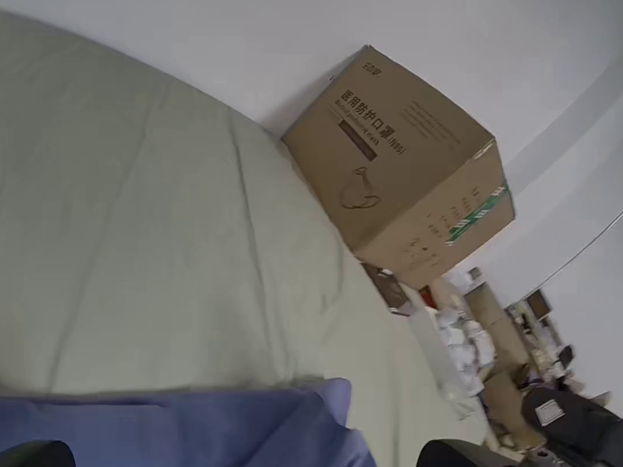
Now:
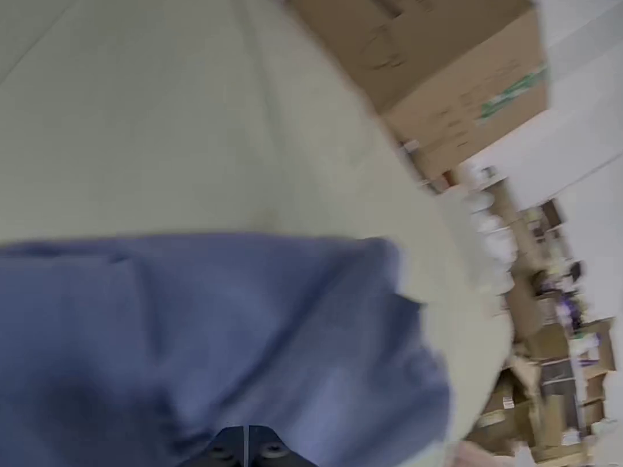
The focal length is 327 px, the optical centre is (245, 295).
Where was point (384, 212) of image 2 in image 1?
[345, 351]
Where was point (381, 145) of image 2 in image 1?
[350, 286]
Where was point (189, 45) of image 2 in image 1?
[200, 237]
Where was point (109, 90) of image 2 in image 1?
[151, 294]
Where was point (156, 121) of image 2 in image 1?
[180, 316]
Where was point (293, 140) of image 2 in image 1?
[272, 309]
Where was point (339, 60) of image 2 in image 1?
[324, 200]
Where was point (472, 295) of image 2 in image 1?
[438, 403]
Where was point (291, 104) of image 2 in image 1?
[274, 274]
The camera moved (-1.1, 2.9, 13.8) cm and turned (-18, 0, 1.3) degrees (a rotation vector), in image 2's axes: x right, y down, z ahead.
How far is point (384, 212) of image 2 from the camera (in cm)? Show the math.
In image 1: (345, 351)
Lens distortion: too large to triangulate
Estimated depth ≈ 37.9 cm
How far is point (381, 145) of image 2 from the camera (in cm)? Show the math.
In image 1: (350, 286)
Lens distortion: too large to triangulate
Estimated depth ≈ 53.1 cm
